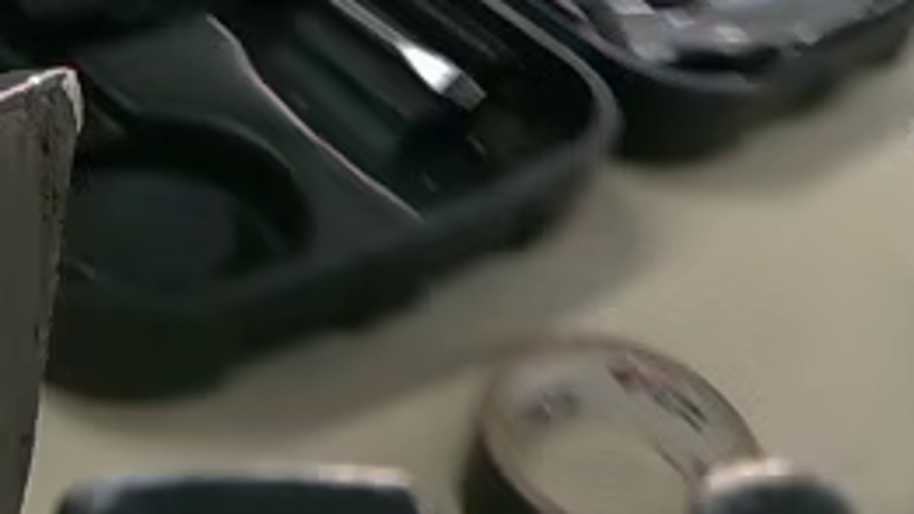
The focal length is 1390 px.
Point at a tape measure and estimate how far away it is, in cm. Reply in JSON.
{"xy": [597, 431], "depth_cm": 22.2}
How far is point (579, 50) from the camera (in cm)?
29.8
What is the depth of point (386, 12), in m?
0.314
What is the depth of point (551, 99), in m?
0.294
